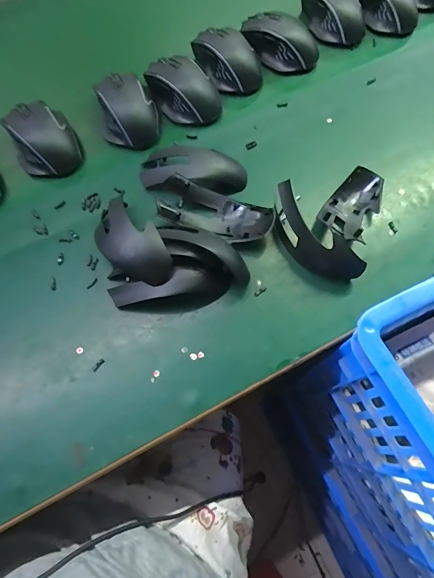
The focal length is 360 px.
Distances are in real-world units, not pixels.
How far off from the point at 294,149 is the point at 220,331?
0.791ft

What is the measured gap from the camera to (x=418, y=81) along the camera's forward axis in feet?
1.574

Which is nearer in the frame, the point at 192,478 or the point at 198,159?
the point at 198,159

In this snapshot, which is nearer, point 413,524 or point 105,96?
point 413,524

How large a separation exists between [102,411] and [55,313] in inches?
4.27

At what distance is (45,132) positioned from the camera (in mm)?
432

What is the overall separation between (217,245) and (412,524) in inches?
13.79

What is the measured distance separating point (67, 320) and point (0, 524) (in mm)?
175

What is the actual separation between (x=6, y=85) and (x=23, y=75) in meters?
0.040

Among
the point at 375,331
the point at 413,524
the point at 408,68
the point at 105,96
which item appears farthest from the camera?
the point at 408,68

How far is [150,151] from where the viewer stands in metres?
0.440

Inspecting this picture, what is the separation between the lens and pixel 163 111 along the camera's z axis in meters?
0.462

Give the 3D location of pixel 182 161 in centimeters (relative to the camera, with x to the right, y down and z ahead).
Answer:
(-3.7, -13.8, 39.6)

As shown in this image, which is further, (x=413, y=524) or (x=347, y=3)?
(x=347, y=3)

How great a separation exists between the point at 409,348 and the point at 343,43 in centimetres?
42.6

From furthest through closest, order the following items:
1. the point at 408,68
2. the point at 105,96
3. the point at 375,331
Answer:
the point at 408,68, the point at 105,96, the point at 375,331

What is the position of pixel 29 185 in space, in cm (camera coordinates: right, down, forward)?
(-21.8, -12.0, 42.0)

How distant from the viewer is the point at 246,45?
0.482 metres

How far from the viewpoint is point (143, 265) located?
34.0 cm

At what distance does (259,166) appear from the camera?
428 millimetres

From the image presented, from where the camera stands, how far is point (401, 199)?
0.411 metres

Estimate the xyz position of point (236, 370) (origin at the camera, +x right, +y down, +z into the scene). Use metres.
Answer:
(0.018, 0.077, 0.339)

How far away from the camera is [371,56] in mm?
504
